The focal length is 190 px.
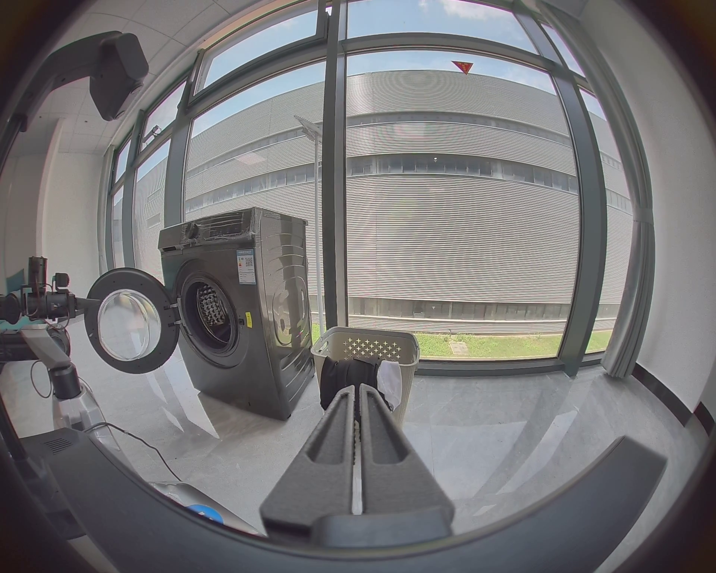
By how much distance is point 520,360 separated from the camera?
36.97 inches

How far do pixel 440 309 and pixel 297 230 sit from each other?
821 millimetres

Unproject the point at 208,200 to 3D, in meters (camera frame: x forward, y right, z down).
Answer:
(1.192, -1.147, -0.665)

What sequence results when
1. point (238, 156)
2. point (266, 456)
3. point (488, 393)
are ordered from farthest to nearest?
point (238, 156) > point (488, 393) > point (266, 456)

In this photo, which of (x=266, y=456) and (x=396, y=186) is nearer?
(x=266, y=456)

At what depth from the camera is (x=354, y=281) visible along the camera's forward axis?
105.6 cm

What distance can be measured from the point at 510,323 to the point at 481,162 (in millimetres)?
884

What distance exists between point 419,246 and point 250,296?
2.585 ft

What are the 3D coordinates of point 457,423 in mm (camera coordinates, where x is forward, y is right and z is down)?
(663, 425, 581)

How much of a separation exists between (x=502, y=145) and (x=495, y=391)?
129.7 cm

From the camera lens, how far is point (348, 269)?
1.050m

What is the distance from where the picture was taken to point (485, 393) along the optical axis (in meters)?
0.808

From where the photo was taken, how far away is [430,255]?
94.3cm

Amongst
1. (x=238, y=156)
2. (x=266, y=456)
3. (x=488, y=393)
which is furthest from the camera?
(x=238, y=156)

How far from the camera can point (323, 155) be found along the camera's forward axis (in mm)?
815

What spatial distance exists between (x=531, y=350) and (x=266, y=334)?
56.17 inches

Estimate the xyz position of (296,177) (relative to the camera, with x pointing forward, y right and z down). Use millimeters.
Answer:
(1008, -353, -630)

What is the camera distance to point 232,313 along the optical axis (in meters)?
0.608

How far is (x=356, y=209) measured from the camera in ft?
3.188

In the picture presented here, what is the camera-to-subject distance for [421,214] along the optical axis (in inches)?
35.78

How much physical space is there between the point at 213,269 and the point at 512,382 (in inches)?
59.80

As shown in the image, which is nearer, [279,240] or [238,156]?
[279,240]
